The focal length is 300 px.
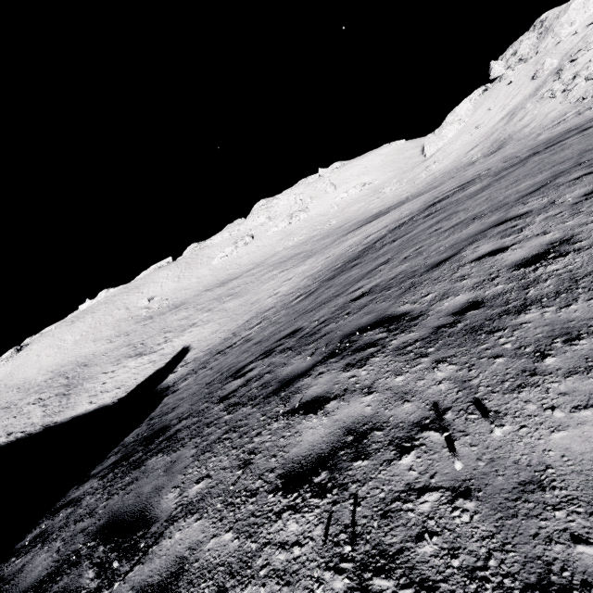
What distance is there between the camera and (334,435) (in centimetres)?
279

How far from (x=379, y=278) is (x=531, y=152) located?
60.6 feet

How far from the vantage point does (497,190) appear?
1133 cm

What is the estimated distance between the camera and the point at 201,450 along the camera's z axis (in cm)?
407

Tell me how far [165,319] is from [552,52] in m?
75.0

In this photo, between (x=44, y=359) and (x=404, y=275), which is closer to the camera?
(x=404, y=275)

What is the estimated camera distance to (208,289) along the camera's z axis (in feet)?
195

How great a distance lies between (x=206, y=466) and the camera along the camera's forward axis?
3.52m

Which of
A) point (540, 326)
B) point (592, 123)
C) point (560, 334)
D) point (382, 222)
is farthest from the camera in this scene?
point (382, 222)

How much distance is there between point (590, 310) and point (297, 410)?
301 centimetres

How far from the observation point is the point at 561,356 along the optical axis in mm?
2234

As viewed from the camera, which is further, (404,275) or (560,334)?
(404,275)

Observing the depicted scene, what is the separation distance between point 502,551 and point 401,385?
5.27 feet

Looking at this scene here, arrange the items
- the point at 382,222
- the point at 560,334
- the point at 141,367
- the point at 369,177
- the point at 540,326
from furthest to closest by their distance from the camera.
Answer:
1. the point at 369,177
2. the point at 141,367
3. the point at 382,222
4. the point at 540,326
5. the point at 560,334

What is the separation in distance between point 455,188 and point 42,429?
134ft

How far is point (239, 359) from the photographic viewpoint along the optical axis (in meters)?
10.7

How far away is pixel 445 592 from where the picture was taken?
1.33 metres

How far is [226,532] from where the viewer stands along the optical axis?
2.37 metres

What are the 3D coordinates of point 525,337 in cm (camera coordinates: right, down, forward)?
(205, 37, 266)

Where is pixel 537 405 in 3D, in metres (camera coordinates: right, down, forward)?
(1.58, 0.71, 1.94)

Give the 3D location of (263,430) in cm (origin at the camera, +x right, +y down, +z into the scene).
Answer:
(-40, 162, 359)

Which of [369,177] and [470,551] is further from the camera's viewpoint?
[369,177]

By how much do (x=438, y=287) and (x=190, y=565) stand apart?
4.71m
